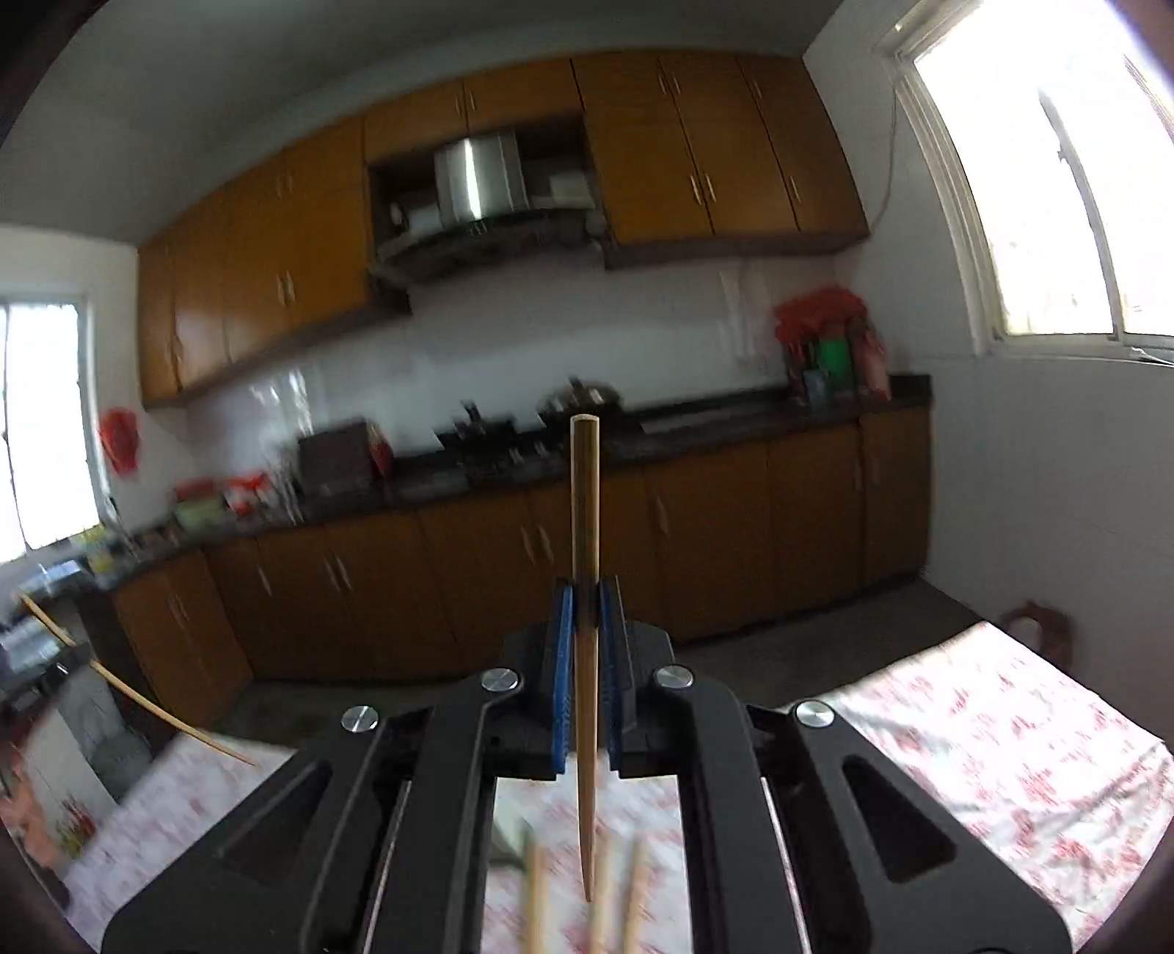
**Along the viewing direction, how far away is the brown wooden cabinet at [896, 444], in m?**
1.396 meters.

